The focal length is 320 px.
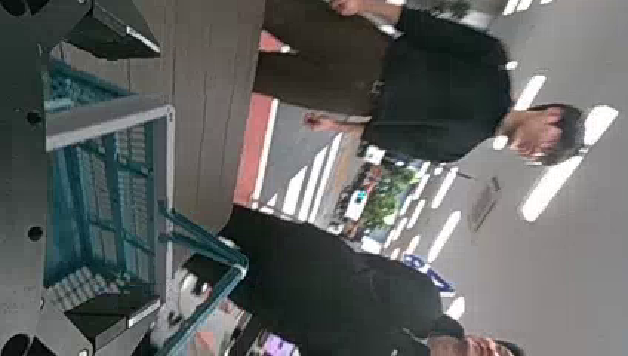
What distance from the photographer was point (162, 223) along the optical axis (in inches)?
14.87

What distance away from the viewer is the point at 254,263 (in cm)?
119.8

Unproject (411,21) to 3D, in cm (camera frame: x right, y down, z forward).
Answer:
(31.7, -53.6, 106.7)

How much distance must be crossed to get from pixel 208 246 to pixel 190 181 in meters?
0.347

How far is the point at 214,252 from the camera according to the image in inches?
14.43

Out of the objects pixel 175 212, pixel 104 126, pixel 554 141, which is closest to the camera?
pixel 104 126

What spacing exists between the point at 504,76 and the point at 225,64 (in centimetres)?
92.3

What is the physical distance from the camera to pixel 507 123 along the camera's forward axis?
1.091 metres

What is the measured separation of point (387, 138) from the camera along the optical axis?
1239 millimetres

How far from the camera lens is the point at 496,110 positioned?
1.079 metres

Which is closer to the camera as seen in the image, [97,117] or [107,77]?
[97,117]

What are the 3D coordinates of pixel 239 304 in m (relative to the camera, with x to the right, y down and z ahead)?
(-0.293, 0.470, 1.222)

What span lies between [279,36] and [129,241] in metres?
1.010

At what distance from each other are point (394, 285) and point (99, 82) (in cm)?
104.0

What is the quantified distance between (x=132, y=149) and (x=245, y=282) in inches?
36.92

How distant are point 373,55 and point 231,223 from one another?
825 millimetres

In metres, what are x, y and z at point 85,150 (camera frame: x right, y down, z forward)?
(-0.275, -0.037, 0.379)

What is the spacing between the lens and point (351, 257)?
1199mm

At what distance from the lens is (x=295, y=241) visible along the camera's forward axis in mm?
1208

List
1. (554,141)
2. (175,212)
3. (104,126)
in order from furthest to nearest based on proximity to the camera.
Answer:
1. (554,141)
2. (175,212)
3. (104,126)

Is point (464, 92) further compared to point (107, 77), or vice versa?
point (464, 92)

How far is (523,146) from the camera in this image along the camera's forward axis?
1.057m

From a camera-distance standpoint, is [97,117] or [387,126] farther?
[387,126]
